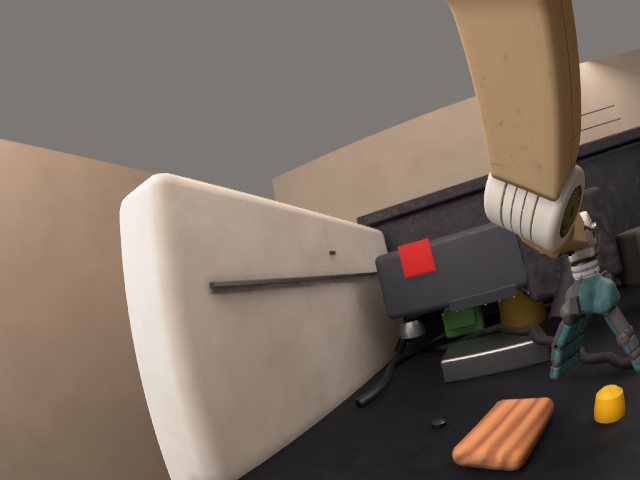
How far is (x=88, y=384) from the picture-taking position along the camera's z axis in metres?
1.311

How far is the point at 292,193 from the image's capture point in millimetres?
2883

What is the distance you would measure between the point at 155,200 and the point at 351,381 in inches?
37.66

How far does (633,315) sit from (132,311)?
1.678 meters

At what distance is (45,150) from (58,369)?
3.994 ft

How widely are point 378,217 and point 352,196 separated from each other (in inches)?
21.53

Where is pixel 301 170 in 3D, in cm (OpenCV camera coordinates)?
(-16.3, -61.4, 285.3)

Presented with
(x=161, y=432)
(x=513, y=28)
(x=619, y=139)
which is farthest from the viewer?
(x=619, y=139)

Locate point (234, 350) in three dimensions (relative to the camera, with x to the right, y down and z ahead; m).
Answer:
(-0.206, 0.267, 0.745)

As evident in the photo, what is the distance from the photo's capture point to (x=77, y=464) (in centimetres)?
106.1

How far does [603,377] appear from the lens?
1.824ft

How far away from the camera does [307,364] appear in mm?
983

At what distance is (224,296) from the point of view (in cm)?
77.2

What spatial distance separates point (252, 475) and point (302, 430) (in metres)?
0.263

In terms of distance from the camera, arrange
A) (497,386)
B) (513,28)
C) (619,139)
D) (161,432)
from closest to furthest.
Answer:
(513,28) → (161,432) → (497,386) → (619,139)

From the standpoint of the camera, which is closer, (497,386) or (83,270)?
(497,386)

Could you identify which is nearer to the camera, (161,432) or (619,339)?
(619,339)

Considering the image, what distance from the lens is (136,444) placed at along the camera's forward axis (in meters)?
1.405

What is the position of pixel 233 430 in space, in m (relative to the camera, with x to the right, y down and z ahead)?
(-0.200, 0.440, 0.653)

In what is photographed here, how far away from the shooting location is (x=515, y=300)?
4.664 feet

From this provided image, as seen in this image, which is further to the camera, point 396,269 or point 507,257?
point 396,269

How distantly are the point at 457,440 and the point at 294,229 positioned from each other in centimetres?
83.6

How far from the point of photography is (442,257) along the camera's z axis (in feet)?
4.296
